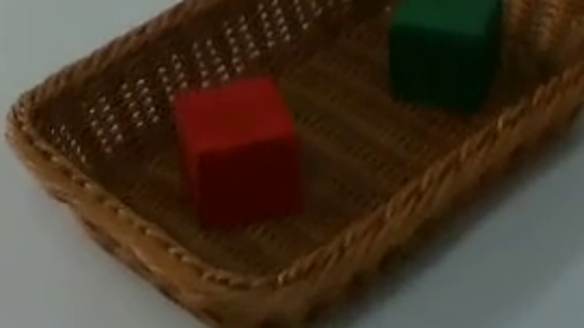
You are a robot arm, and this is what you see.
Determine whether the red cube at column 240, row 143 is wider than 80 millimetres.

No.

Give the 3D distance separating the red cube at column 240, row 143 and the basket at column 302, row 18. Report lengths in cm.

15.1 centimetres.

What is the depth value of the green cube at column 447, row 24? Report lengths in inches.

26.0 inches.

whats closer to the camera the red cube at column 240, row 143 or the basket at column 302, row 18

The red cube.

